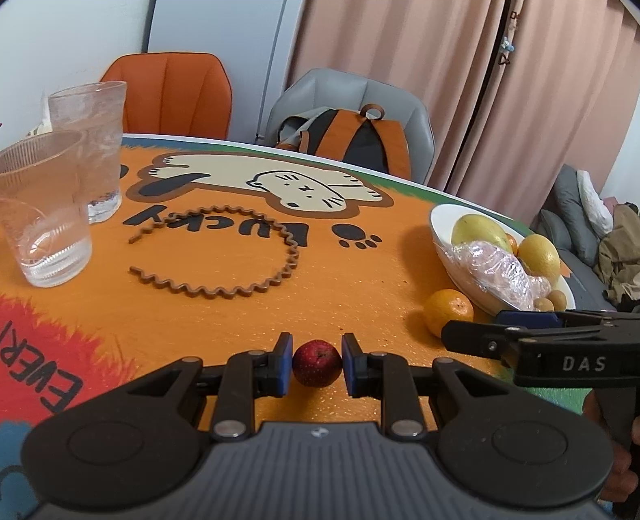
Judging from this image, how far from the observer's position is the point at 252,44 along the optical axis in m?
0.816

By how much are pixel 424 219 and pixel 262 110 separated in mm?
812

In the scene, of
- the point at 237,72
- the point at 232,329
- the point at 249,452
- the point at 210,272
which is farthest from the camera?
the point at 237,72

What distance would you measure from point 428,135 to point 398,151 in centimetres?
13.6

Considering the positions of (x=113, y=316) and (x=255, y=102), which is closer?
(x=113, y=316)

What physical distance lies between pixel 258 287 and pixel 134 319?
9.2 cm

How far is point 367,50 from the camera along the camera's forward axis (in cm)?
120.5

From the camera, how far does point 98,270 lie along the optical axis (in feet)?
0.615

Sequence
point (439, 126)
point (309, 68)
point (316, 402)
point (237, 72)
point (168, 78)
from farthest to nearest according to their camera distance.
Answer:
point (439, 126)
point (309, 68)
point (237, 72)
point (168, 78)
point (316, 402)

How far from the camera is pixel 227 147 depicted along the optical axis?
1.461 ft

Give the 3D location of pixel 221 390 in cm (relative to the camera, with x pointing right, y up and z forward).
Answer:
(-2.7, -3.5, 7.4)

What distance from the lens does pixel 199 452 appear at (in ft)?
0.158

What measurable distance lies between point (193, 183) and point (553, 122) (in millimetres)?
2053

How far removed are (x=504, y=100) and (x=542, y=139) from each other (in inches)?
16.46

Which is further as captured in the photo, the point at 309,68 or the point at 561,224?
the point at 561,224

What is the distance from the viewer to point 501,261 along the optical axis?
9.06 inches

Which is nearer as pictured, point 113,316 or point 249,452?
point 249,452

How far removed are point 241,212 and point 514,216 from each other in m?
2.042

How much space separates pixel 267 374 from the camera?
0.322 feet

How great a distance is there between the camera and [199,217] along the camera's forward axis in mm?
273

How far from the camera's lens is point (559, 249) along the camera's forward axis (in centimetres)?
152.4

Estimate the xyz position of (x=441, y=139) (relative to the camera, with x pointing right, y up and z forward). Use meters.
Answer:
(0.649, 0.652, 1.438)

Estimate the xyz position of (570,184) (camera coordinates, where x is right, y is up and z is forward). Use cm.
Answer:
(180.6, 56.0, 156.7)
